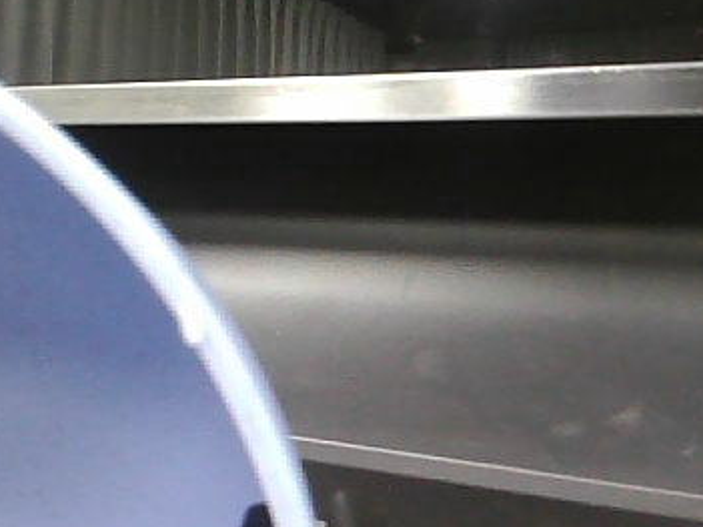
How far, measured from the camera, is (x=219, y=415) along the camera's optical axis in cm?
12.9

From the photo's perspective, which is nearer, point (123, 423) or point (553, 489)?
point (123, 423)

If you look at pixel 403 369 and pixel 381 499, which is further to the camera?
pixel 403 369

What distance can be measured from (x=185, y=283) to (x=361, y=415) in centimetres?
24.4

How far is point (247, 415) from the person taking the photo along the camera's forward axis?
0.094 metres

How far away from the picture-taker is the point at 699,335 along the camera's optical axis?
311mm

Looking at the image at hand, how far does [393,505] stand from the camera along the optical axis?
30.4cm

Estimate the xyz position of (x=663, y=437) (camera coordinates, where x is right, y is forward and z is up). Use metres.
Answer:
(0.093, 0.296, -0.052)

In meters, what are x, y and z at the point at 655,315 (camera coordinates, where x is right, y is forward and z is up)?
(0.098, 0.319, -0.017)

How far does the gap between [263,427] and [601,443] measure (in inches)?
8.97

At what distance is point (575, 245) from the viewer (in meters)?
0.336

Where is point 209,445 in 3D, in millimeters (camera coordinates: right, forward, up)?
(-19, 130, -24)

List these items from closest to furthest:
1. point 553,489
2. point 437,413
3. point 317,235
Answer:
point 553,489, point 437,413, point 317,235

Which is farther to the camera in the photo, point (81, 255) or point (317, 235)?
point (317, 235)

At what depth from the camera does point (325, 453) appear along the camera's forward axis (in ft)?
1.034

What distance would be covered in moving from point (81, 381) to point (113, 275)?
0.019 m

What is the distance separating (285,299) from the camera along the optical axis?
0.368 meters

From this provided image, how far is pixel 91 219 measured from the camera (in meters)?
0.123

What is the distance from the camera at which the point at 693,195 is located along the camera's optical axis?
0.323m

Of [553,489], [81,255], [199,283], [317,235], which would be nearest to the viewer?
[199,283]

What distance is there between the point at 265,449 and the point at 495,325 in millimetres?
249
